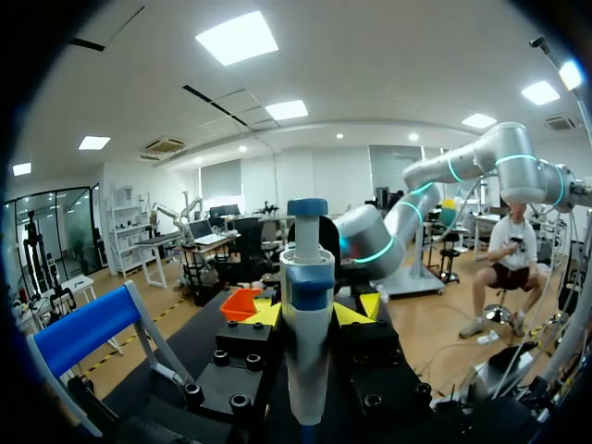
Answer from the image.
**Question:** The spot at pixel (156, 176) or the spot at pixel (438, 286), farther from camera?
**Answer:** Farther: the spot at pixel (156, 176)

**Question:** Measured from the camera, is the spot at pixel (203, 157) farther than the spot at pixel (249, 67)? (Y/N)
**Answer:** Y.

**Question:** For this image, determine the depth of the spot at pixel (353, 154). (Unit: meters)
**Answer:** Somewhere near 4.92 metres.

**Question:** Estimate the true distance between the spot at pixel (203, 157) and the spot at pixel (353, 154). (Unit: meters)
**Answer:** About 4.06 metres apart.

